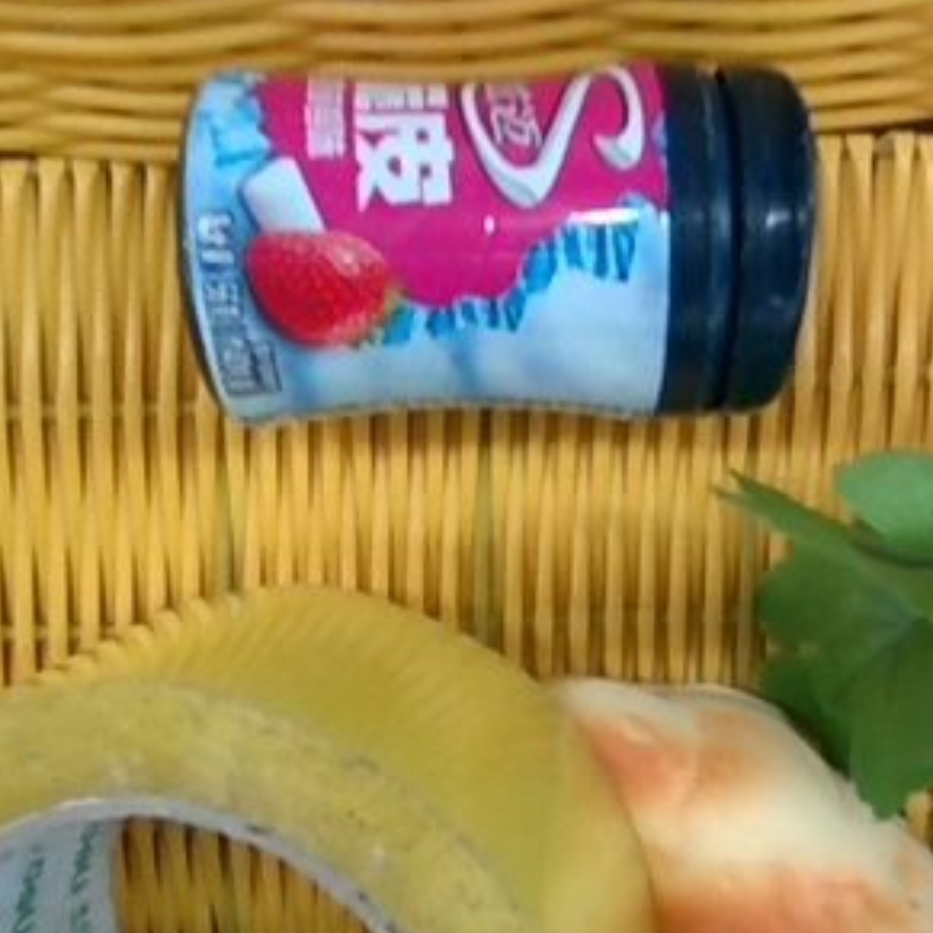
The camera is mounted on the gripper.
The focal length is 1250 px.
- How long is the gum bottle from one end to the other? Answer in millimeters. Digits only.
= 80
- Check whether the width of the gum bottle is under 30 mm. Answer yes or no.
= No
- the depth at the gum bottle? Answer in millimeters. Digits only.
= 154
